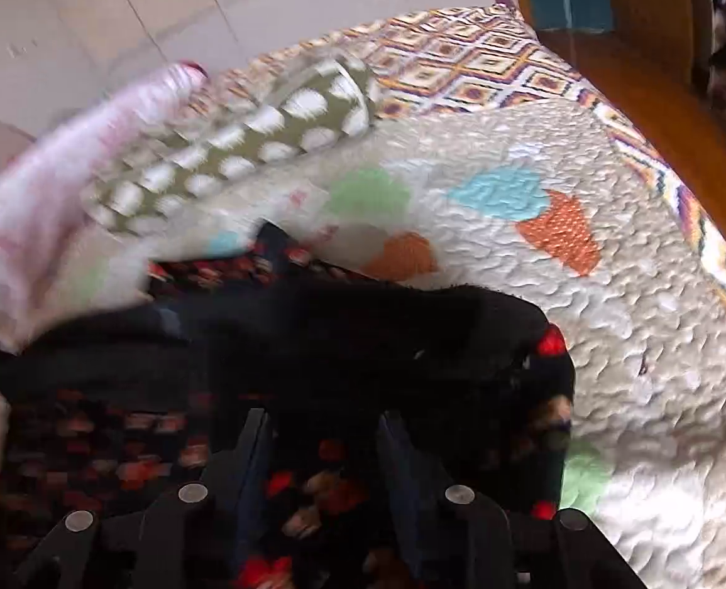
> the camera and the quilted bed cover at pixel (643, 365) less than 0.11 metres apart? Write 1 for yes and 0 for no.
0
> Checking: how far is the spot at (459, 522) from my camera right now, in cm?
The spot at (459, 522) sits about 6.8 centimetres away.
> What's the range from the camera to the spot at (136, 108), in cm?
Around 72.7 centimetres.
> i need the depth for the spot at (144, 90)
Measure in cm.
78.0 centimetres from the camera.
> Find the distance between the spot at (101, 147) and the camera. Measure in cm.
Close to 61.6 centimetres.
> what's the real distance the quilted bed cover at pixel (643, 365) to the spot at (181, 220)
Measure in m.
Approximately 0.496 metres.
